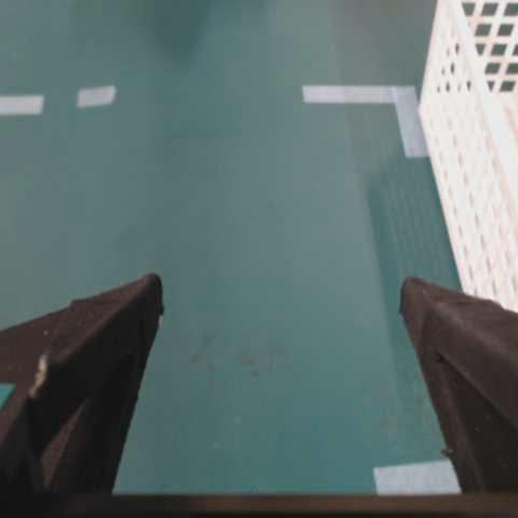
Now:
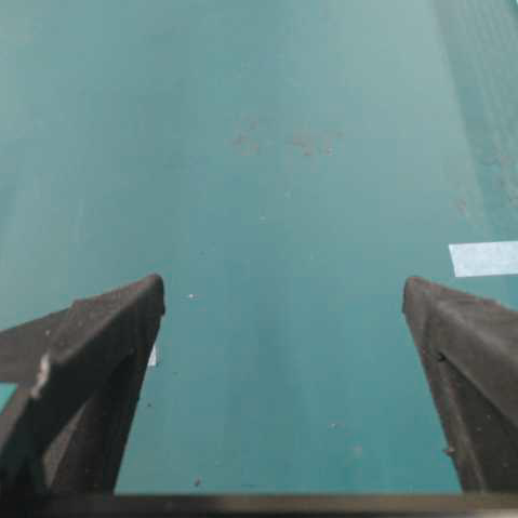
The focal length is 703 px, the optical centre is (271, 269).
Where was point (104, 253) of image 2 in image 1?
hidden
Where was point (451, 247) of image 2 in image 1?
[376, 472]
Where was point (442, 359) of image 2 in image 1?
on the gripper
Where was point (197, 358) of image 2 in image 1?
out of view
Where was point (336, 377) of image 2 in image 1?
out of view
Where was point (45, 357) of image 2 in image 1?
on the gripper
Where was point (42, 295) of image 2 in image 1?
out of view
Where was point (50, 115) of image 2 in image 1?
hidden
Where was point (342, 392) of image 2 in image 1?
out of view
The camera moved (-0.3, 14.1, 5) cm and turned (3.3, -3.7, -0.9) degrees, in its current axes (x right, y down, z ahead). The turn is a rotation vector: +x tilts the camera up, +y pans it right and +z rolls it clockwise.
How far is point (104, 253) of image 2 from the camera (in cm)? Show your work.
In image 1: hidden, so can't triangulate
Depth by eye ≈ 31.2 cm
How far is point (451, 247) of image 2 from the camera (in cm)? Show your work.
In image 1: (376, 472)
Lens distortion: small
Without the rotation = (376, 472) rotated by (-3.3, 3.7, 0.9) degrees = (422, 521)
Shift in y = 521 - 247 = 274 px
Pixels from centre = 521 - 269 = 252 px
Depth = (focal length * move down - pixels from centre * move ahead) / shift = (703 * 14.1 - 252 * 5) / 274 = (9912.3 - 1260) / 274 = 8652.3 / 274 = 31.6 cm
